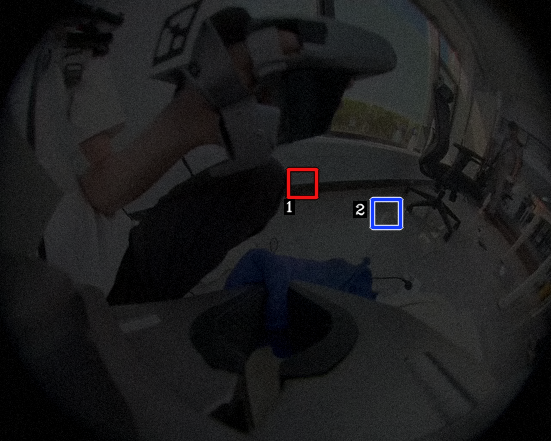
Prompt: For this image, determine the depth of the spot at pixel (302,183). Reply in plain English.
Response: The depth is 91.8 centimetres.

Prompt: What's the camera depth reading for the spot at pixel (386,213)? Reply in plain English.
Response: Roughly 79.3 centimetres from the viewpoint.

